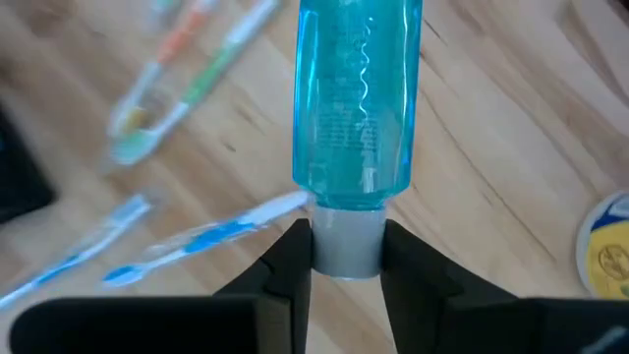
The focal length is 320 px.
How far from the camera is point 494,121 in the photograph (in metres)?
0.258

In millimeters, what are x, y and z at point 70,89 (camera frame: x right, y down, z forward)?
(-190, -69, 247)

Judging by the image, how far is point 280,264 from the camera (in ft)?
0.236

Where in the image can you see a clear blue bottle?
[356,98]

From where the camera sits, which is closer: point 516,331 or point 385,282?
point 516,331

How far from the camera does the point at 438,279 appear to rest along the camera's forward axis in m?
0.065

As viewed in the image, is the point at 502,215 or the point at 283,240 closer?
the point at 283,240

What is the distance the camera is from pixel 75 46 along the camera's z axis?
245 millimetres

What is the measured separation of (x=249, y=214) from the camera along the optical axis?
0.825 ft

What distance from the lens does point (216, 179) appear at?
0.255 metres

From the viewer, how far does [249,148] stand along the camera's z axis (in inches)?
10.00

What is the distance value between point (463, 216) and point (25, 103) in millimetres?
359

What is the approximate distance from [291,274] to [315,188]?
29 millimetres

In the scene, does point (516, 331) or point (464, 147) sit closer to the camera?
point (516, 331)

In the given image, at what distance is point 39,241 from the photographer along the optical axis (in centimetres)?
25.3

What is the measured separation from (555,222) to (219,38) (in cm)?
31.2

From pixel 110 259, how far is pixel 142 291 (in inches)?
1.43

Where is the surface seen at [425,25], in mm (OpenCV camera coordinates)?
(88, -121, 252)
